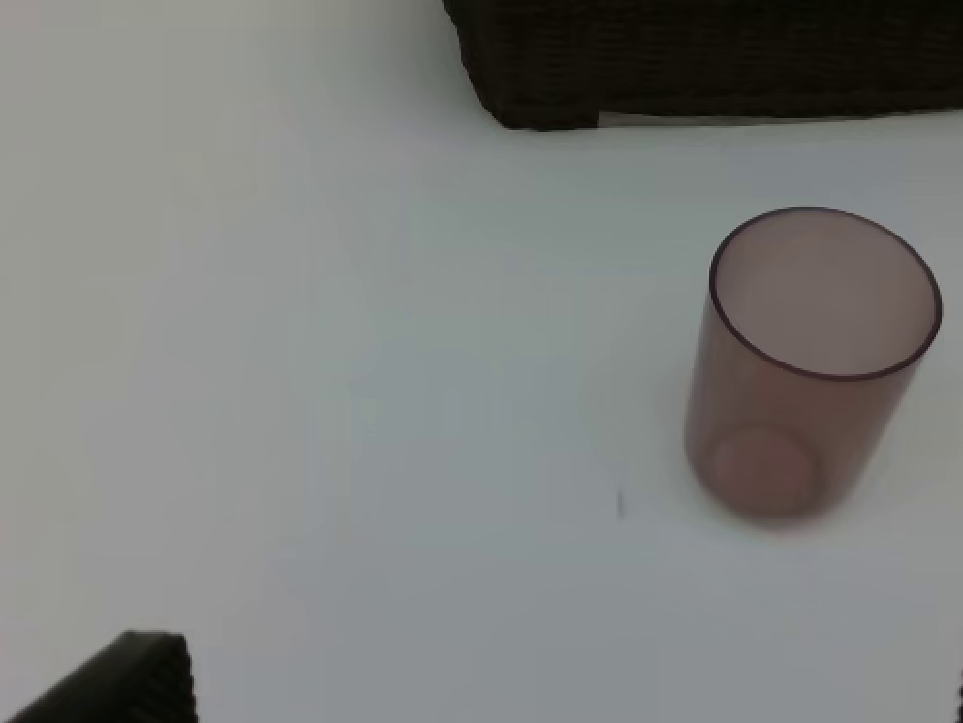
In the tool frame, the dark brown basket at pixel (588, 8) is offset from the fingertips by 2 cm right, 3 cm up and 39 cm forward.
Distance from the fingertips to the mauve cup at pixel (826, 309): 29 cm.
